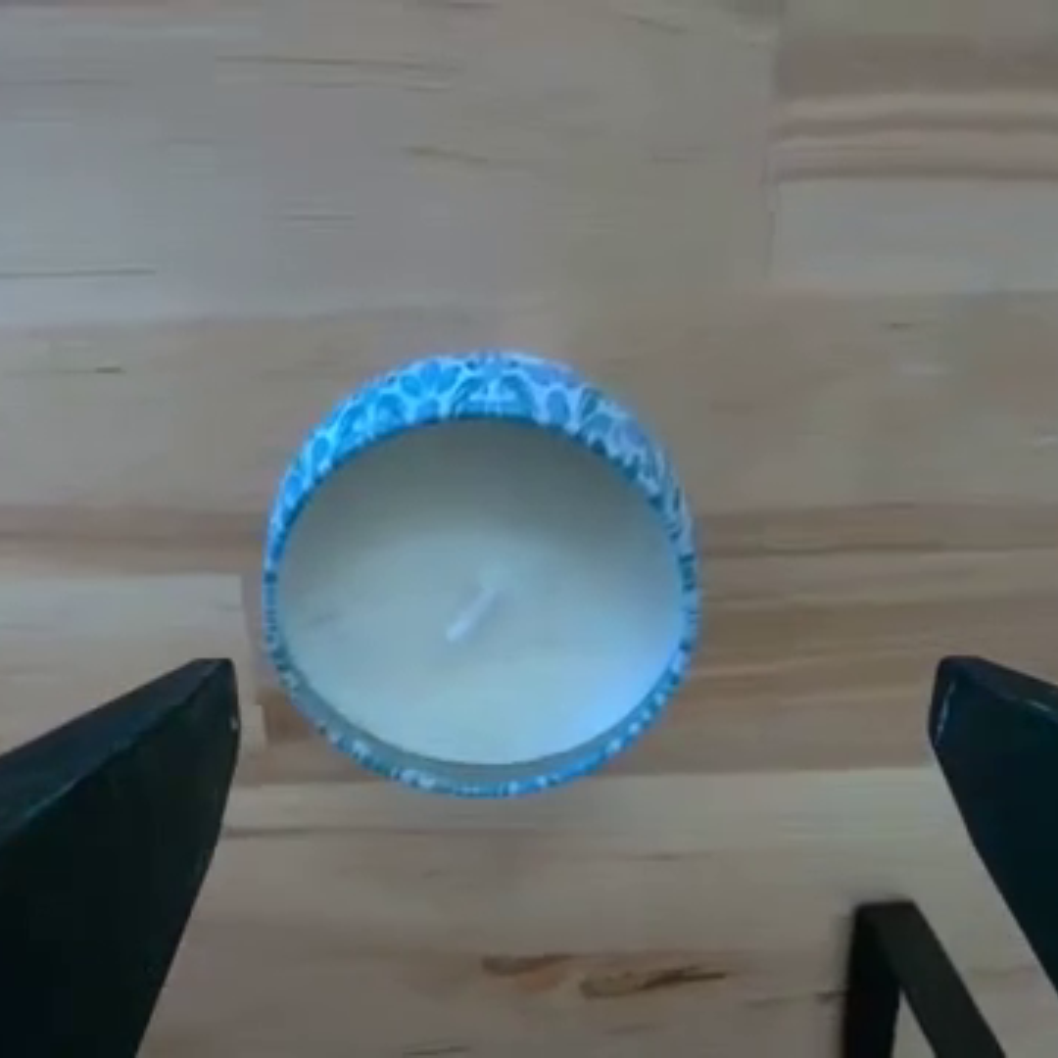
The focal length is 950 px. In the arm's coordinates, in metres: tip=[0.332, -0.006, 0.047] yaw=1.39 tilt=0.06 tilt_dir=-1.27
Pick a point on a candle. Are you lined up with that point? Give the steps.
Candle: pixel (474, 574)
Where the gripper would land: (599, 579)
Gap right in the image ≈ -0.017 m
Gap up in the image ≈ 0.000 m
Image right, in the arm's axes = (cos(yaw), sin(yaw)) = (cos(1.39), sin(1.39)) = (0.180, 0.984)
Image up, in the arm's axes = (-sin(yaw), cos(yaw)) = (-0.984, 0.180)
Move = gap right * image right + gap up * image up = -0.017 * (0.180, 0.984) + 0.000 * (-0.984, 0.180) = (-0.003, -0.017) m
New position = tip + move = (0.332, -0.006) + (-0.003, -0.017) = (0.329, -0.023) m
Length of the move = sqrt((-0.003)^2 + (-0.017)^2) = 0.017 m
Lined up (within 0.02 m)? 0.017 < 0.02, so yes
